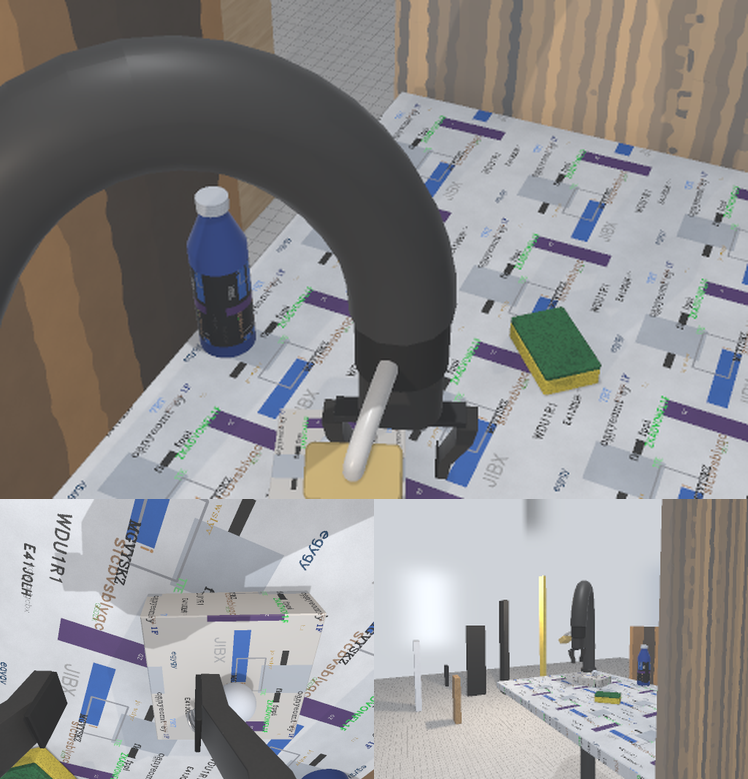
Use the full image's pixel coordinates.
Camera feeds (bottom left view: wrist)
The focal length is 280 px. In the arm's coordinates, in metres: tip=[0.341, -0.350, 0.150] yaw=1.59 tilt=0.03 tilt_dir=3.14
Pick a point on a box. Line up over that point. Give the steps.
Box: at (233, 648)
Going straight down, the gripper lands at: (156, 592)
Gap right in the picture ≈ 0.054 m
Gap up in the picture ≈ -0.022 m
Picture right, in the arm's axes = (cos(yaw), sin(yaw)) = (cos(1.59), sin(1.59)) = (-0.019, 1.000)
Picture up, in the arm's axes = (-sin(yaw), cos(yaw)) = (-1.000, -0.019)
Move = gap right · picture right + gap up · picture up = 0.054 · (-0.019, 1.000) + (-0.022) · (-1.000, -0.019) = (0.021, 0.054) m
Goal = tip + move = (0.341, -0.350) + (0.021, 0.054) = (0.362, -0.296) m
Distance to move = √(0.021² + 0.054²) = 0.058 m
Lined up already (within 0.02 m)? 0.058 ≥ 0.02, so no
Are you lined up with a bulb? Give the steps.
Bulb: at (236, 700)
Going straight down, the gripper lands at: (156, 592)
Gap right in the picture ≈ 0.055 m
Gap up in the picture ≈ -0.047 m
Picture right, in the arm's axes = (cos(yaw), sin(yaw)) = (cos(1.59), sin(1.59)) = (-0.019, 1.000)
Picture up, in the arm's axes = (-sin(yaw), cos(yaw)) = (-1.000, -0.019)
Move = gap right · picture right + gap up · picture up = 0.055 · (-0.019, 1.000) + (-0.047) · (-1.000, -0.019) = (0.046, 0.056) m
Goal = tip + move = (0.341, -0.350) + (0.046, 0.056) = (0.387, -0.294) m
Distance to move = √(0.046² + 0.056²) = 0.072 m
Lined up (within 0.02 m)? 0.072 ≥ 0.02, so no
